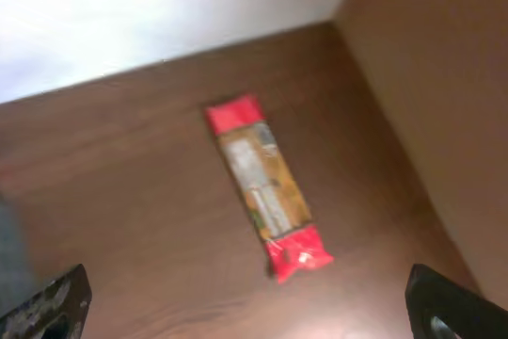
### Left or right of the claw is the red packet at 268,200? Tell me briefly.
I'm going with right.

### how far ahead along the gripper direction is the red packet at 268,200
(Unit: mm) Tell me briefly.
Approximately 328 millimeters.

